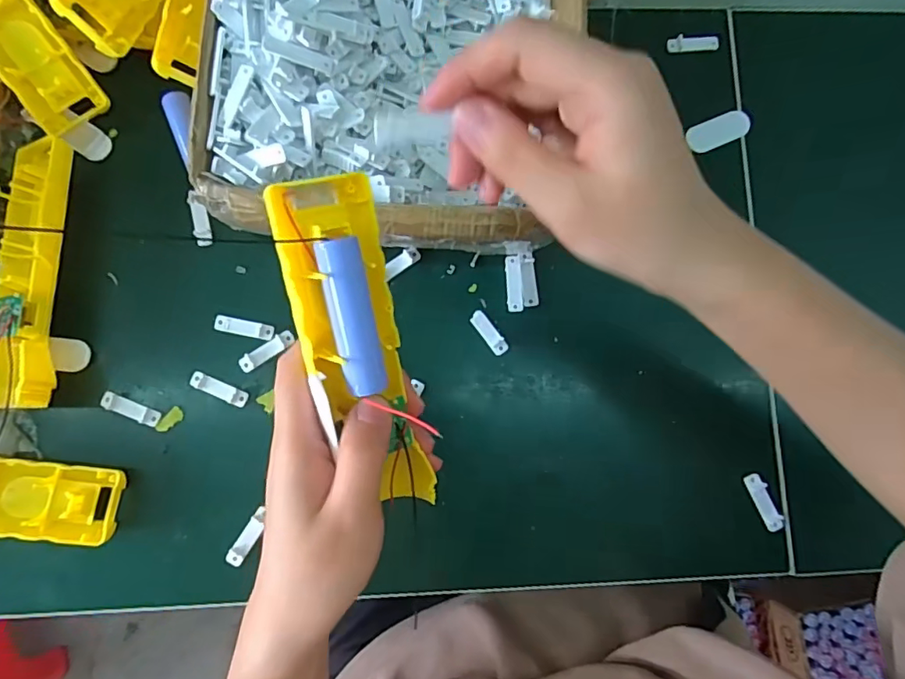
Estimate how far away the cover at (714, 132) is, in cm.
37.9
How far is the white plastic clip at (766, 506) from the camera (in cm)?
34.1
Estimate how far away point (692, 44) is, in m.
0.39
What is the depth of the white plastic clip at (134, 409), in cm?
33.2
